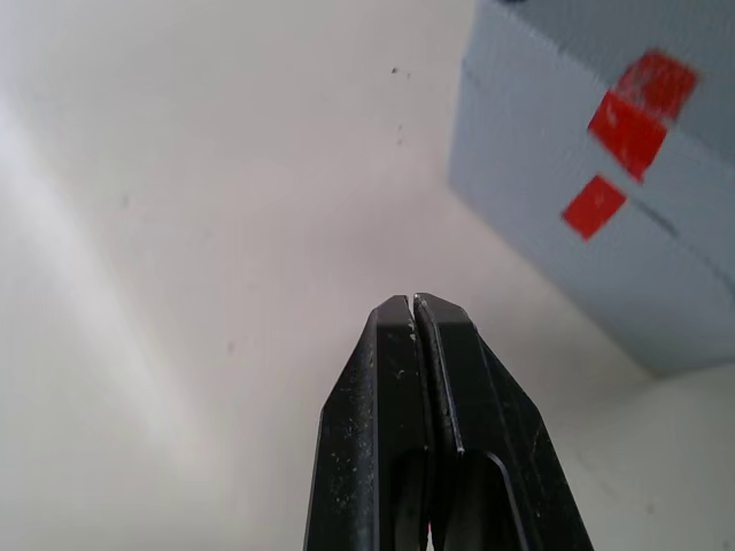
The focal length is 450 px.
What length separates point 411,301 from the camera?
0.114 metres

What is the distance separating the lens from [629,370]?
4.27 inches

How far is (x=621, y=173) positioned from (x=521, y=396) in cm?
4.4

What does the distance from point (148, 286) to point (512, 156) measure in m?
0.099

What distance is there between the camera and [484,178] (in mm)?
111

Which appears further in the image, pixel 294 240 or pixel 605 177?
pixel 294 240

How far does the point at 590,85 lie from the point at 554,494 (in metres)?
0.063

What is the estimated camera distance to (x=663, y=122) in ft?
0.226

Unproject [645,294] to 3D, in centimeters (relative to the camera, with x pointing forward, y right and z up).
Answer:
(9.2, 5.7, -0.4)

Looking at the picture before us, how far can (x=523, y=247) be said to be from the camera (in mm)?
116

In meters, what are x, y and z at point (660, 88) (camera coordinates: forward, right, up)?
(0.068, 0.044, 0.028)

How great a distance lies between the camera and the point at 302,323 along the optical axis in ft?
0.373

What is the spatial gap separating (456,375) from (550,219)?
0.169ft

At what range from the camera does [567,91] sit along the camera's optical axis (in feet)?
0.253

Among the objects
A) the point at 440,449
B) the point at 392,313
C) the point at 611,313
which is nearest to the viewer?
the point at 440,449

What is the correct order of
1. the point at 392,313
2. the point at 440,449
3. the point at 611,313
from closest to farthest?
the point at 440,449, the point at 392,313, the point at 611,313

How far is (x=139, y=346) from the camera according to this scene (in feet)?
0.383

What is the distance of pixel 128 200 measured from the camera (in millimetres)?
133

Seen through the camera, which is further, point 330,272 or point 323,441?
point 330,272

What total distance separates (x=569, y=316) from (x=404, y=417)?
0.230 feet

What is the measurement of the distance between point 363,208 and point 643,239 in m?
0.068

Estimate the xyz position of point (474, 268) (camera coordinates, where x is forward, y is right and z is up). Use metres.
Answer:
(0.119, 0.028, 0.002)
